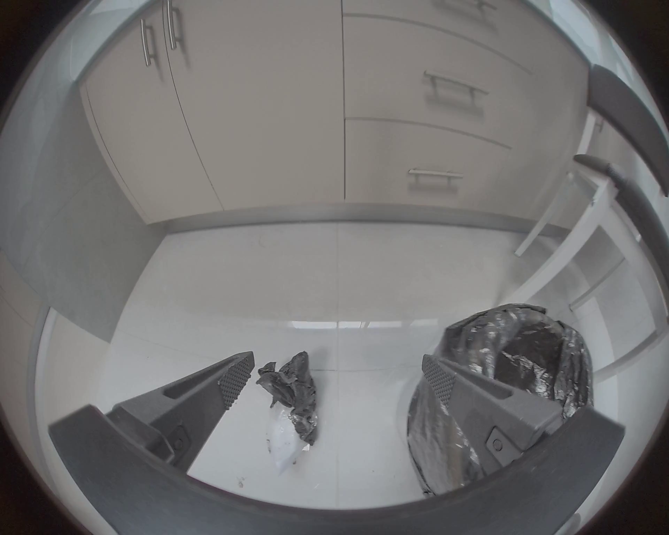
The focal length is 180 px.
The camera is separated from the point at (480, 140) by 30.9 cm.
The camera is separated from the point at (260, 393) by 30.4 cm.
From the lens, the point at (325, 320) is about 40.2 cm away.
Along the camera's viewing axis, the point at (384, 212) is 58.5 cm out.
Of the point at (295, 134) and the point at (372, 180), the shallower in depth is the point at (295, 134).
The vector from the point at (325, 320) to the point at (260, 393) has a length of 21.1 cm.
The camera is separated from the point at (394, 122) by 31.2 cm.
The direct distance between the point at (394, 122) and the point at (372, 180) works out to 15.3 cm.
